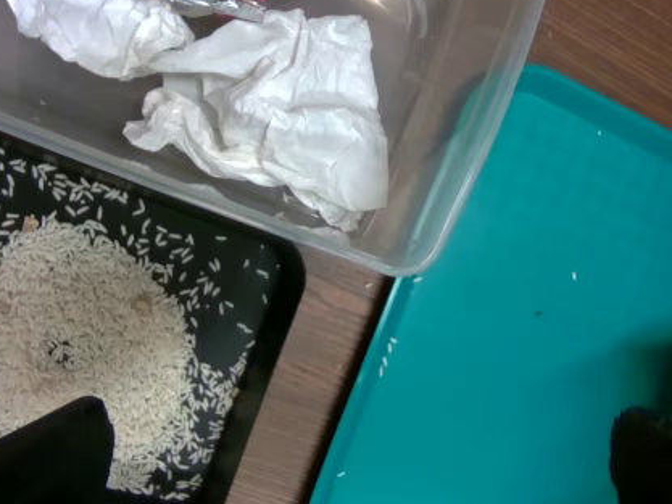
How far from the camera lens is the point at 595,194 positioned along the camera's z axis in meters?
0.35

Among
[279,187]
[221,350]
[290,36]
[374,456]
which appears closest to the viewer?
[290,36]

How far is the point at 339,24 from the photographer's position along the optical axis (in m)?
0.28

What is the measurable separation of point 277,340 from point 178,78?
0.511 ft

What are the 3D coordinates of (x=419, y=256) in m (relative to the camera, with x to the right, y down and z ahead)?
(0.037, 0.002, 0.228)

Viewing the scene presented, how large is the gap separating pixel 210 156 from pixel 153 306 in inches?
3.78

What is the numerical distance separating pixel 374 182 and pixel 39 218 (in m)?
0.18

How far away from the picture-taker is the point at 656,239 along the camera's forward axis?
1.179 ft

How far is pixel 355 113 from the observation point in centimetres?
28.0

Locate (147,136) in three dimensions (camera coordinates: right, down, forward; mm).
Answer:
(-92, -57, 261)

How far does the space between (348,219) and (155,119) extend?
4.48 inches

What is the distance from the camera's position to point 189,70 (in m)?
0.25

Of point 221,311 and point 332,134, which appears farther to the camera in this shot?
point 221,311

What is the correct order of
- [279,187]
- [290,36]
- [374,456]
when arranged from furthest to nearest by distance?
[374,456]
[279,187]
[290,36]

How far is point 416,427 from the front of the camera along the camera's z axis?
0.34 m

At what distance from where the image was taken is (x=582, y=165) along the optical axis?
343 millimetres

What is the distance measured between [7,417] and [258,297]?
0.15 metres

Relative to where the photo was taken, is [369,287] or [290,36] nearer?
[290,36]

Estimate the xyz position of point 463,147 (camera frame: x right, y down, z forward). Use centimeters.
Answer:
(5.7, -4.7, 23.0)

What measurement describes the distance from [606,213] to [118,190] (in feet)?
1.02

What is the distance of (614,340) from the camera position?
0.36 metres

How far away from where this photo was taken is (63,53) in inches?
10.21

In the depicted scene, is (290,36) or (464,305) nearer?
(290,36)
